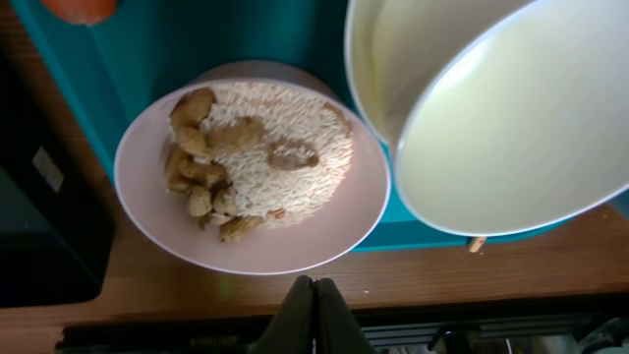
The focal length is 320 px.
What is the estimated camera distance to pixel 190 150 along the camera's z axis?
153 millimetres

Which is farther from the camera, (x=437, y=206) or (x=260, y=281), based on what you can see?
(x=260, y=281)

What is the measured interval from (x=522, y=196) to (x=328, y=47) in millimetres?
101

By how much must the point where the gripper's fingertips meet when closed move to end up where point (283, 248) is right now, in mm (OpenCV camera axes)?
(-18, 8, 95)

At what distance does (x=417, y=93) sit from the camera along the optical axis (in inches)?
2.82

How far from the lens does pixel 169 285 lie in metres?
0.28

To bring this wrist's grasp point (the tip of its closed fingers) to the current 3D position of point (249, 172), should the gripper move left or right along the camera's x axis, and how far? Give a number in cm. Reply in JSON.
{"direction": "left", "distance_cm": 3.4}

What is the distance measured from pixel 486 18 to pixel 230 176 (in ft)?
0.44

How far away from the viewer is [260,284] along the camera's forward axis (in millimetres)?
288

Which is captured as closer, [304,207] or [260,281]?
[304,207]

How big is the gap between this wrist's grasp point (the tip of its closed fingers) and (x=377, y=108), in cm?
6.6

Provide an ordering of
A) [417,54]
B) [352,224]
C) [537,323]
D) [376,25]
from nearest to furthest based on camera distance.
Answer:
[417,54], [376,25], [352,224], [537,323]

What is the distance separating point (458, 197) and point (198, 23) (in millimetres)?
127

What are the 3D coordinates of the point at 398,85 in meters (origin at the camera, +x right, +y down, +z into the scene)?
(0.022, -0.025, 0.086)

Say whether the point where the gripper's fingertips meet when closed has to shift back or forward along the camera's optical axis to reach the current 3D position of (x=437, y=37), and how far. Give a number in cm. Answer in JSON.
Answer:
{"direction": "back", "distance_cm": 2.0}

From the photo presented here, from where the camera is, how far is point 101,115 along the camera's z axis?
152 mm

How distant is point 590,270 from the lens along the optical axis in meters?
0.32

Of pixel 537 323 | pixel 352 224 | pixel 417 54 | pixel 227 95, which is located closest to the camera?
pixel 417 54

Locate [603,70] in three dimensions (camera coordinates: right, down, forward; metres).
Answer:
(0.090, -0.034, 0.098)

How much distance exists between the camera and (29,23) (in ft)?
0.40

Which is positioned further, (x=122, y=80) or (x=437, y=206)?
(x=122, y=80)

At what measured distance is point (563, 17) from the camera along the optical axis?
0.357 feet

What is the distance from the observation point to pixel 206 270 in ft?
0.88

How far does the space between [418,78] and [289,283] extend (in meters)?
0.25

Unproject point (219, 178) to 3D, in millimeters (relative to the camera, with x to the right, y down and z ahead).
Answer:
(-49, 0, 164)

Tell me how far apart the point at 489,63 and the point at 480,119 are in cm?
2.8

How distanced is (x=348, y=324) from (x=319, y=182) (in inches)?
4.68
